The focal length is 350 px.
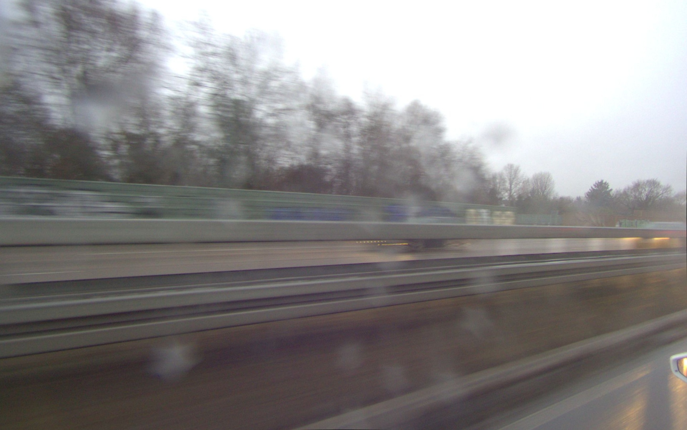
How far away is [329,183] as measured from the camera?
2221 cm

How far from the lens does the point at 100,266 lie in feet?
8.23

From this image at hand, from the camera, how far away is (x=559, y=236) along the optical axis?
18.6 ft

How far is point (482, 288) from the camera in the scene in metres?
4.32

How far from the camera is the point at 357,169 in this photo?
2326cm

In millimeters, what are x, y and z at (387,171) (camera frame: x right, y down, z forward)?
(2922, -3136, 24952)

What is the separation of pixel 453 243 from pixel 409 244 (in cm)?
64

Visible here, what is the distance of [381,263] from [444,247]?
80cm

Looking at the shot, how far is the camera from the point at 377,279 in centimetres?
361

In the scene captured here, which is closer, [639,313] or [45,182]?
[639,313]

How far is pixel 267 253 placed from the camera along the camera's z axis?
318 cm

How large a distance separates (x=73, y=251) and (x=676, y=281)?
11136 mm

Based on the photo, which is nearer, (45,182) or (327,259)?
(327,259)

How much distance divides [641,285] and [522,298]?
12.1 feet

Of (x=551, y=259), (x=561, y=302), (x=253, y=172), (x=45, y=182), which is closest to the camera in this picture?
(x=551, y=259)

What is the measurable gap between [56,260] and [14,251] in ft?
0.81

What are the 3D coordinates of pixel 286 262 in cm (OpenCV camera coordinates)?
(-59, 43, 348)

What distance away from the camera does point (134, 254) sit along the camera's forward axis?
2.68 m

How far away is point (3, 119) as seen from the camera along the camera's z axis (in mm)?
12605

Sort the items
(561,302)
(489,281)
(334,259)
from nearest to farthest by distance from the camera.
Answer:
(334,259)
(489,281)
(561,302)

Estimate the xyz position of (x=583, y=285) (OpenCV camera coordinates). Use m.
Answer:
(4.72, 1.30, 7.00)

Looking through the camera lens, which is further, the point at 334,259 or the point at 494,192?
the point at 494,192

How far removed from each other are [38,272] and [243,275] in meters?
1.65
